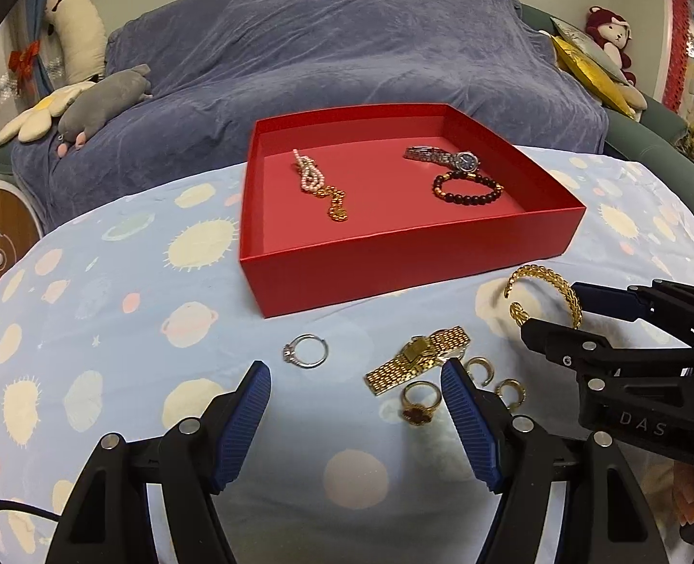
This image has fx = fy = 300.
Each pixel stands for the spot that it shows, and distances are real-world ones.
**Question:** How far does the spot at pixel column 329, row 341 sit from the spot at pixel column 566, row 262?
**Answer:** 19.9 centimeters

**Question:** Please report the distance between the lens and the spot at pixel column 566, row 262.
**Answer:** 19.8 centimeters

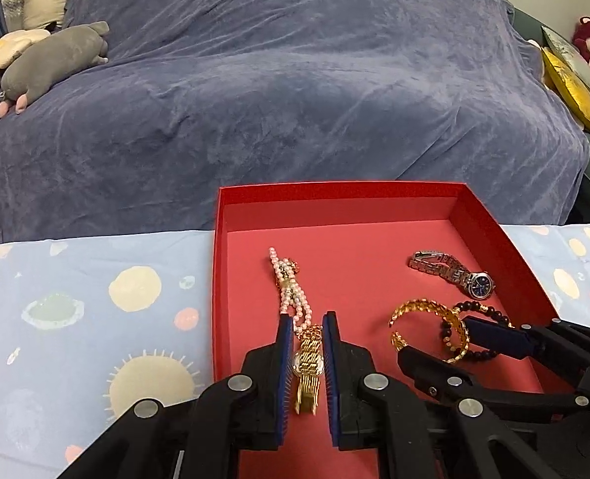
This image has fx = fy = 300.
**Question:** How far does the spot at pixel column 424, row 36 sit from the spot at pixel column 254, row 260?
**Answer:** 112.0 centimeters

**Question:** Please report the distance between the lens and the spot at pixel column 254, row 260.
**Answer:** 25.1 centimeters

